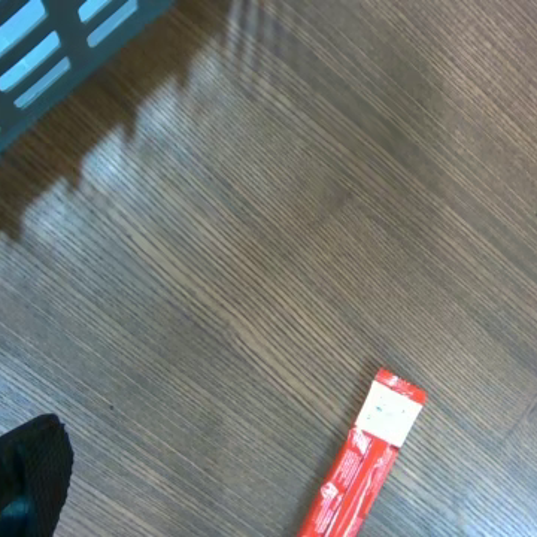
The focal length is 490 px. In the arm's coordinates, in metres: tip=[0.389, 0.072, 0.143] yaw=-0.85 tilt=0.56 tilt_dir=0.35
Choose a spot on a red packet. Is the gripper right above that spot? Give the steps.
Red packet: at (393, 404)
Spot straight below the gripper: (243, 353)
Offset right in the picture ≈ 0.079 m
Offset up in the picture ≈ -0.027 m
Picture right, in the arm's axes = (cos(yaw), sin(yaw)) = (cos(-0.85), sin(-0.85)) = (0.660, -0.751)
Picture up, in the arm's axes = (-sin(yaw), cos(yaw)) = (0.751, 0.660)
Move = offset right × picture right + offset up × picture up = 0.079 × (0.660, -0.751) + (-0.027) × (0.751, 0.660) = (0.032, -0.077) m
New position = tip + move = (0.389, 0.072) + (0.032, -0.077) = (0.421, -0.005) m
Distance to move = √(0.032² + (-0.077)²) = 0.083 m
Lined up (within 0.02 m)? 0.083 ≥ 0.02, so no
